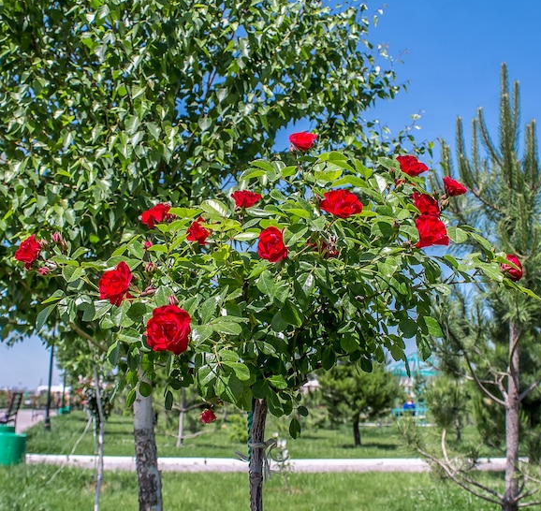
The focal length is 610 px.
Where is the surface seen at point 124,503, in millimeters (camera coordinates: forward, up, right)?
(8050, -3248, -1922)

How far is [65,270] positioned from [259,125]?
2193mm

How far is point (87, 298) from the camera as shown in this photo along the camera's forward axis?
2203 mm

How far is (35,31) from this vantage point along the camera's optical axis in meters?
4.26

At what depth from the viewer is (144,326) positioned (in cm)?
200

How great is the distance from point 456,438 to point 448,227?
4987mm

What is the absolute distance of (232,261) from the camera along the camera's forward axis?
2129 mm

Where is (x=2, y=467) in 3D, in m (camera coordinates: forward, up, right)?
(9.55, -3.29, -4.16)

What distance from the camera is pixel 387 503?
8.07 meters

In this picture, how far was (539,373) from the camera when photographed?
7.49 metres

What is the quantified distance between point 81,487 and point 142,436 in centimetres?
529

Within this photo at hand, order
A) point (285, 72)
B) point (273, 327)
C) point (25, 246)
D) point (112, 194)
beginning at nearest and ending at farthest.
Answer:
point (273, 327) < point (25, 246) < point (112, 194) < point (285, 72)

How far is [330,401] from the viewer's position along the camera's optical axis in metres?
17.7

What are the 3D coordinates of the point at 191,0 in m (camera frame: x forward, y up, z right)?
(3.77, 1.57, -0.49)

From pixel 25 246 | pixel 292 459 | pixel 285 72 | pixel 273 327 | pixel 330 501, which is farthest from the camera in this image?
pixel 292 459

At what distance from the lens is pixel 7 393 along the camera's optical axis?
3448cm

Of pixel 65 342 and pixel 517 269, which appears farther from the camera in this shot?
pixel 65 342

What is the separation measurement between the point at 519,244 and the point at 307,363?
10.3 ft

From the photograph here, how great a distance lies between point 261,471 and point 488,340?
3.96 meters

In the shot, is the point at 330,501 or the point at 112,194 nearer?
the point at 112,194

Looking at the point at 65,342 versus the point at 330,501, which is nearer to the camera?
the point at 65,342

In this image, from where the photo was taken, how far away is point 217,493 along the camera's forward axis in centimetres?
880

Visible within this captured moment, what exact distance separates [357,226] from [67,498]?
7.24 meters
